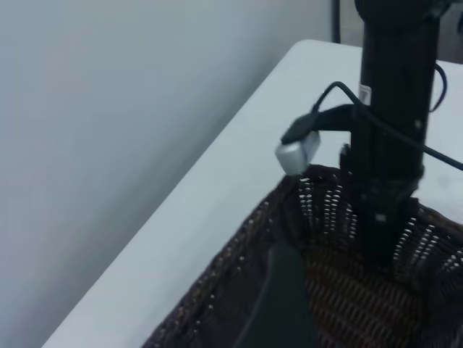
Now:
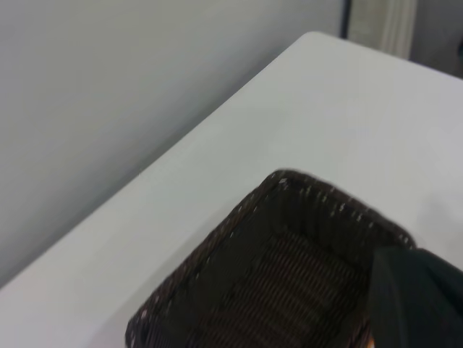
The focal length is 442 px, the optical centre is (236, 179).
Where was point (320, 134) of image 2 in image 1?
[331, 148]
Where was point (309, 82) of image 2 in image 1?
[308, 94]
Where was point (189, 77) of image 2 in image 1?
[184, 114]
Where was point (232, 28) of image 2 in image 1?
[219, 55]
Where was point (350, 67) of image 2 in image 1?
[349, 71]
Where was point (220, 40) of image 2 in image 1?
[208, 70]
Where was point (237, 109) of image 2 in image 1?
[239, 137]
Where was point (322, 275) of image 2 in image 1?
[363, 307]
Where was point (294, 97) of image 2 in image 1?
[296, 113]
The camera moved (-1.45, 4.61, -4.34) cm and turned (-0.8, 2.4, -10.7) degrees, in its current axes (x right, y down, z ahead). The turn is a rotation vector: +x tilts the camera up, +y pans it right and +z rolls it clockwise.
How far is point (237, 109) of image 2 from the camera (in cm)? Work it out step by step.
In image 1: (239, 137)
Lens distortion: small
With the camera's turn undone = (239, 137) rotated by (0.8, -2.4, 10.7) degrees = (229, 130)
Shift in y = 130 - 109 = 21 px
Pixels from centre = 130 - 179 = -49 px
Depth = (focal length × move down - pixels from centre × move ahead) / shift = (442 × 4.61 - (-49) × (-4.34)) / 21 = (2037.62 - 212.66) / 21 = 1824.96 / 21 = 86.9 cm
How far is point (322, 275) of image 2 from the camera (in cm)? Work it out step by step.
In image 1: (363, 307)
Lens distortion: small
With the camera's turn undone = (363, 307) rotated by (0.8, -2.4, 10.7) degrees = (318, 318)
Shift in y = 318 - 275 = 43 px
Pixels from centre = 318 - 179 = 139 px
Depth = (focal length × move down - pixels from centre × move ahead) / shift = (442 × 4.61 - 139 × (-4.34)) / 43 = (2037.62 - (-603.26)) / 43 = 2640.88 / 43 = 61.4 cm
